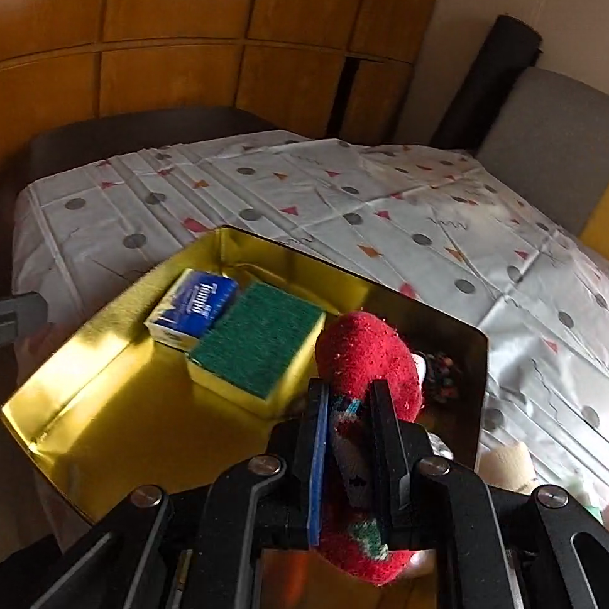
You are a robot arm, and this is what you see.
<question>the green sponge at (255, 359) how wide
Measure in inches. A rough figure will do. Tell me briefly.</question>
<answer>Just about 3in.</answer>
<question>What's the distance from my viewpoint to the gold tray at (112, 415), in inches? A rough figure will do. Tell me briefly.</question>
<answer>That's 9in.</answer>
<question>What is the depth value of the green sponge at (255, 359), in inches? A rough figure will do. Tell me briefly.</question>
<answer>That's 11in.</answer>
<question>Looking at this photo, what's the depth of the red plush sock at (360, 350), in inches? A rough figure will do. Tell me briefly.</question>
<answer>The depth is 5in.</answer>
